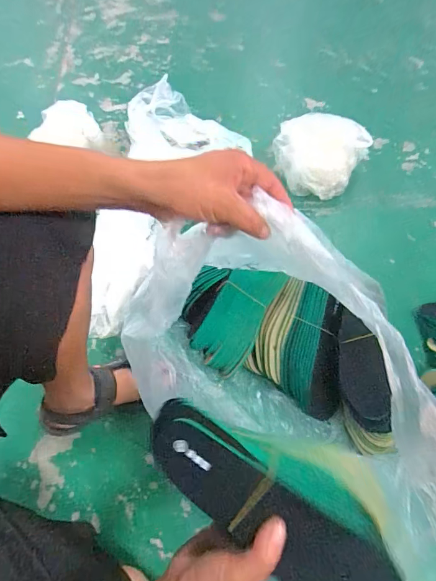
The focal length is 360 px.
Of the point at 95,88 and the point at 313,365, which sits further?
the point at 95,88

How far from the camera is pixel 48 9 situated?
1584 millimetres

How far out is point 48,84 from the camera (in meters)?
1.231

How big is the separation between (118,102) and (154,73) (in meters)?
0.193

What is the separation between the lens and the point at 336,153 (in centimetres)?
86.1

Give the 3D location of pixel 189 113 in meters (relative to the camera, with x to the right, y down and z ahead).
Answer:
(-0.078, -0.476, 0.973)

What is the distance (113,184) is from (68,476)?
561 mm

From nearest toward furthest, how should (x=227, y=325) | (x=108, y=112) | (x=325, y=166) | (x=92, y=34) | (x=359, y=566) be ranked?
(x=359, y=566) → (x=227, y=325) → (x=325, y=166) → (x=108, y=112) → (x=92, y=34)

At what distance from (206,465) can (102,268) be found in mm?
446

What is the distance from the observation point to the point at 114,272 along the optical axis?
701mm

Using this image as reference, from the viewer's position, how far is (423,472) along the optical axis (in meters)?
0.412

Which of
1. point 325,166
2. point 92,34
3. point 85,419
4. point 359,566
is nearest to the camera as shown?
point 359,566

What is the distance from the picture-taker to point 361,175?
949 mm

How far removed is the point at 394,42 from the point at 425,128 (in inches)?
14.92

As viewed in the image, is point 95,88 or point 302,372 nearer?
point 302,372

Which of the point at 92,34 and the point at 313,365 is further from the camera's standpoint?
the point at 92,34

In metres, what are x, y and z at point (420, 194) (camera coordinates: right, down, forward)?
(0.520, -0.246, 0.927)

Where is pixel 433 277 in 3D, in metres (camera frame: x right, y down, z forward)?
(0.478, -0.028, 0.800)

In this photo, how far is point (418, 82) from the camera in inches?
47.22

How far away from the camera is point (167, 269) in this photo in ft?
1.051

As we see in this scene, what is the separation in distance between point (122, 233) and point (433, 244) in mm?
710

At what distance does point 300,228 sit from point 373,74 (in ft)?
4.023

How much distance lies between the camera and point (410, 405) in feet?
1.335
